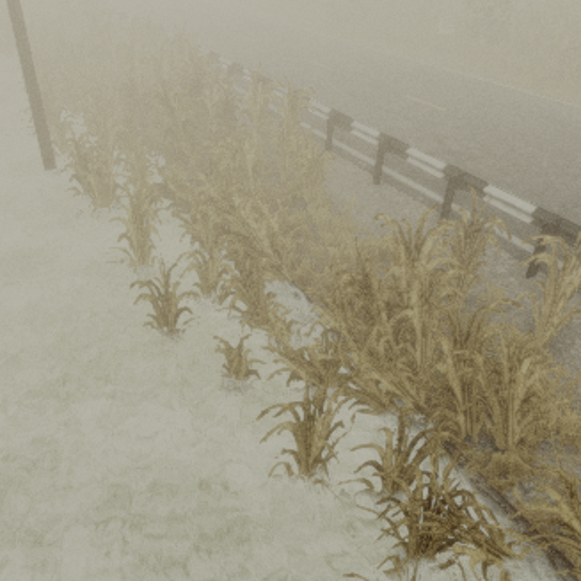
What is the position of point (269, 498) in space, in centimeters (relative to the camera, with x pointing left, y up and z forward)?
(27, -237, 636)

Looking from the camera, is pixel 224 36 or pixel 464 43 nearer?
pixel 464 43

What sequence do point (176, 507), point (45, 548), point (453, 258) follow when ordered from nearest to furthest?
point (45, 548)
point (176, 507)
point (453, 258)

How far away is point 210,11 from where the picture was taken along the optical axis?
108 feet

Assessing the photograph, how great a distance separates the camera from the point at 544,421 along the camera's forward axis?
5.96 m

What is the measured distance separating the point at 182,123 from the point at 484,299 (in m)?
7.51

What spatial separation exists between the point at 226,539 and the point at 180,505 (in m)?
0.67

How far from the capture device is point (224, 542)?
583 cm

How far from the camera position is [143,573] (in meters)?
5.44

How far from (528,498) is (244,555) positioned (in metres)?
2.86

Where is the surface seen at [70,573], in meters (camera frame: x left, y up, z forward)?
(2.24, -2.88, 5.36)

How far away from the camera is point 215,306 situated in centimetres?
906

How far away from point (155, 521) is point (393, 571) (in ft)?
8.27

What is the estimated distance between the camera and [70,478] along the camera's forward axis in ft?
20.8

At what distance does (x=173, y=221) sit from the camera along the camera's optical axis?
12031 mm

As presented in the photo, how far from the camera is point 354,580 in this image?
563 centimetres

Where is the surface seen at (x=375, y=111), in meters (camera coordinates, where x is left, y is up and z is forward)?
(-2.12, 4.72, 15.92)

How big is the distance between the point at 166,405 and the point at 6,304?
395cm

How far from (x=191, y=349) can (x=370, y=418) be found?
2945 mm

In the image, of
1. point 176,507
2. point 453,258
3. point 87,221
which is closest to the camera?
point 176,507

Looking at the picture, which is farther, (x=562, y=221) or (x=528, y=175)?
(x=528, y=175)

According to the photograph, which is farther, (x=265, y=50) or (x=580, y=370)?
(x=265, y=50)

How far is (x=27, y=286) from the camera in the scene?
386 inches
